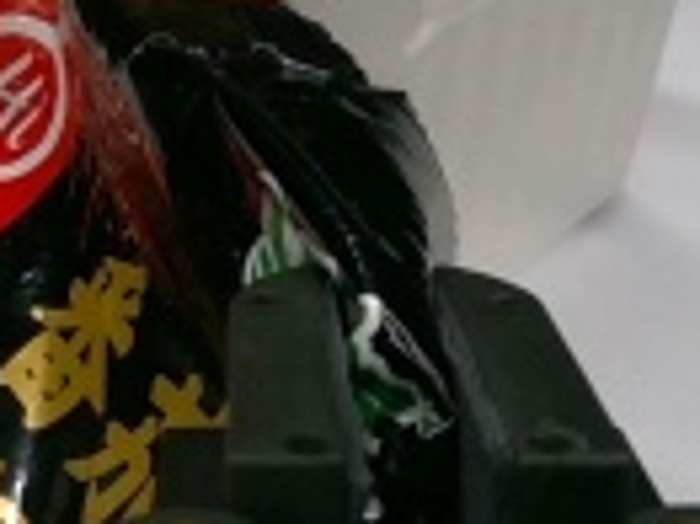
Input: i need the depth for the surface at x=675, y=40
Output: roughly 40.6 centimetres
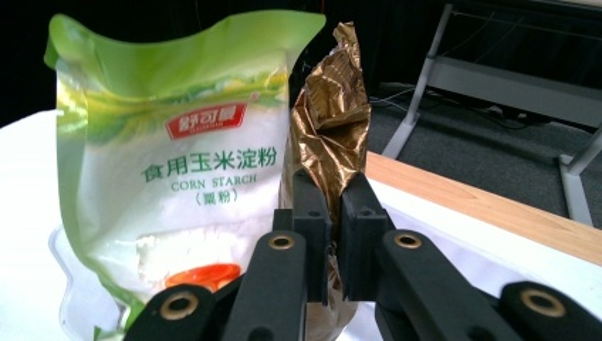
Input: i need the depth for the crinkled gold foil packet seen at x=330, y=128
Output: roughly 10.3 centimetres
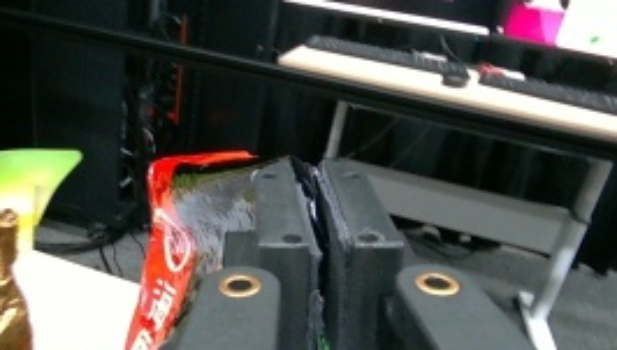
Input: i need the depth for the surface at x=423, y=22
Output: roughly 148.9 centimetres
